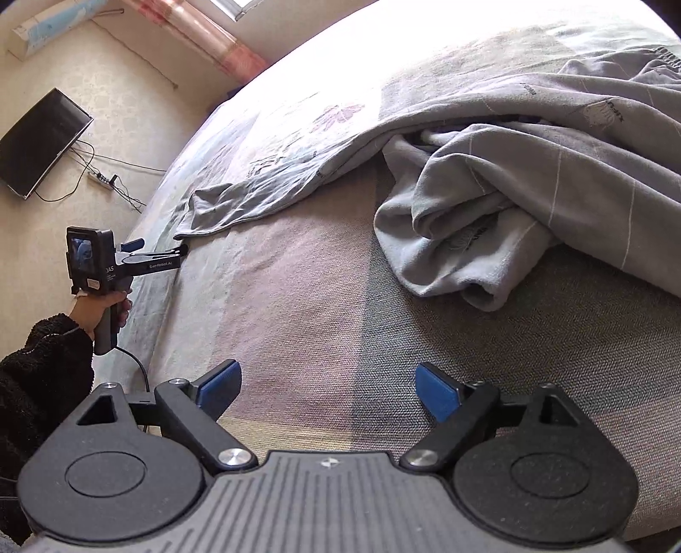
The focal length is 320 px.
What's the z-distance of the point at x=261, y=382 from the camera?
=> Roughly 22.9 centimetres
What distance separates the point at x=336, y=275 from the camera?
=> Roughly 23.3 centimetres
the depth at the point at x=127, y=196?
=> Roughly 169.0 centimetres
